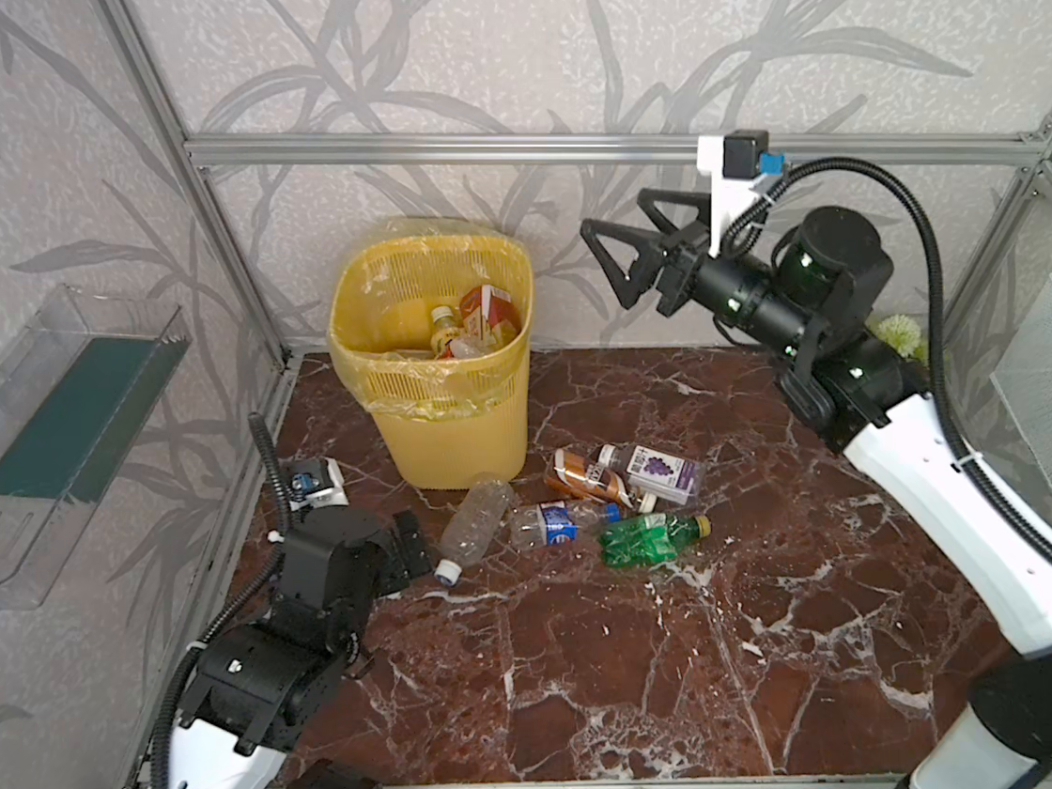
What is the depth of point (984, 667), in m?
0.878
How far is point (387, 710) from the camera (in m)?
0.846
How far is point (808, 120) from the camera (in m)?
0.959
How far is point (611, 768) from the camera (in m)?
0.801
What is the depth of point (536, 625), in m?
0.918
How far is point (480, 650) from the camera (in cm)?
89.4
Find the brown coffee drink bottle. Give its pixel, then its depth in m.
(575, 476), 0.999 m
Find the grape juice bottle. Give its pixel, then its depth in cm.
(675, 480), 101.4 cm
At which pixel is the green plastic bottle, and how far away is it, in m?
(647, 540), 0.964 m
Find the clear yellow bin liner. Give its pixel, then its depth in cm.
(436, 312), 101.4 cm
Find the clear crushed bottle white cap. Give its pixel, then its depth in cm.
(476, 526), 95.1 cm
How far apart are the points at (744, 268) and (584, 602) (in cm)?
54.8
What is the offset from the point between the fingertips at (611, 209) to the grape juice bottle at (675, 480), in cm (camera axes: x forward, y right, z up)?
40.9, 11.3, -27.7
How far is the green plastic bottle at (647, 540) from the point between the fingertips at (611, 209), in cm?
51.0
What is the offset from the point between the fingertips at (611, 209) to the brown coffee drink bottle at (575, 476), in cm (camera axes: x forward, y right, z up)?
39.4, -3.4, -27.0
